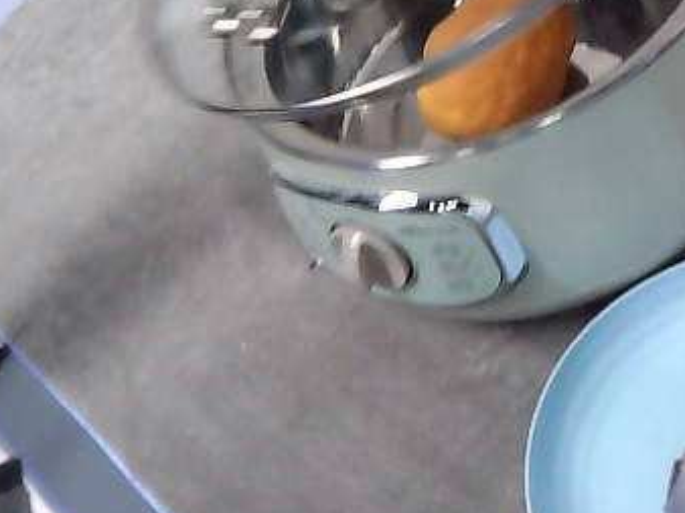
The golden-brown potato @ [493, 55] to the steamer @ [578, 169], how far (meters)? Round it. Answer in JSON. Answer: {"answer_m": 0.08}
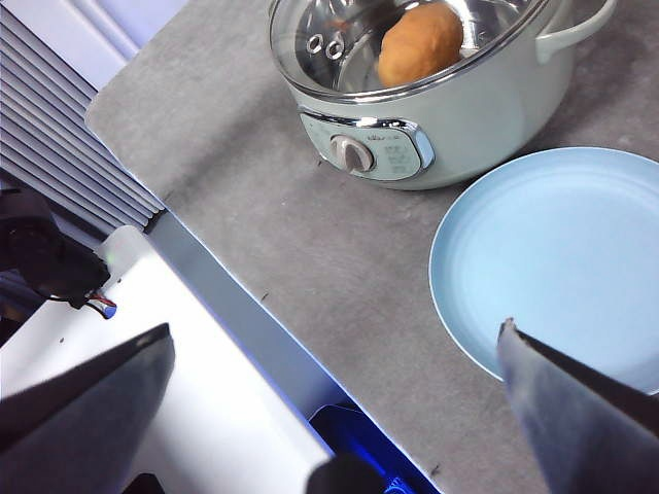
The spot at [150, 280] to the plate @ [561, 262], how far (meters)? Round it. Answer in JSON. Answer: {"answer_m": 0.42}
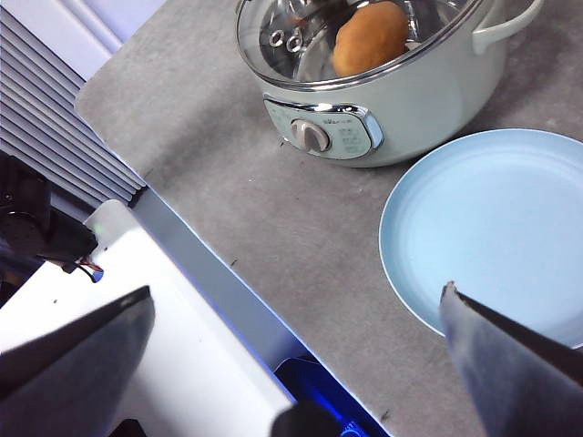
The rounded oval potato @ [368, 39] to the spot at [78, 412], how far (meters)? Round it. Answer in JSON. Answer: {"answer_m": 0.37}
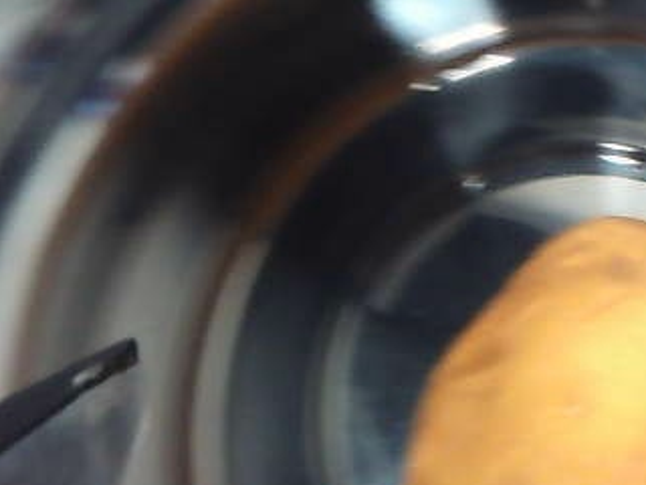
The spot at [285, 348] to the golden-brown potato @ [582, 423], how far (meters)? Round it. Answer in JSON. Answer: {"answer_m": 0.10}
